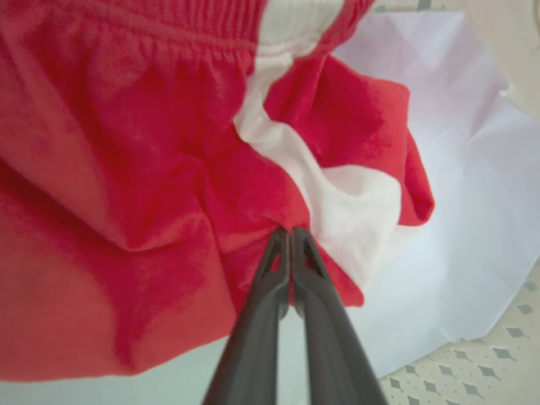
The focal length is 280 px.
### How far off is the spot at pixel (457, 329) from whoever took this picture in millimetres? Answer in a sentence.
The camera depth at the spot at pixel (457, 329) is 262 millimetres.

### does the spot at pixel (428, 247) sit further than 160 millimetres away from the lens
Yes

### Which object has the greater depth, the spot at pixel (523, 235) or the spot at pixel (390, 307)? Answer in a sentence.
Ranking the spot at pixel (523, 235) and the spot at pixel (390, 307) by depth, the farther comes out as the spot at pixel (523, 235).

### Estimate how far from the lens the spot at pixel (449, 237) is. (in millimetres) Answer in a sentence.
From the lens, the spot at pixel (449, 237) is about 253 millimetres away.

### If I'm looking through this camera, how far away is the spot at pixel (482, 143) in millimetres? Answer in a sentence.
The image puts the spot at pixel (482, 143) at a depth of 260 millimetres.

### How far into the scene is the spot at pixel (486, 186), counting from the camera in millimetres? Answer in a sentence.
Measured from the camera, the spot at pixel (486, 186) is 263 millimetres away.

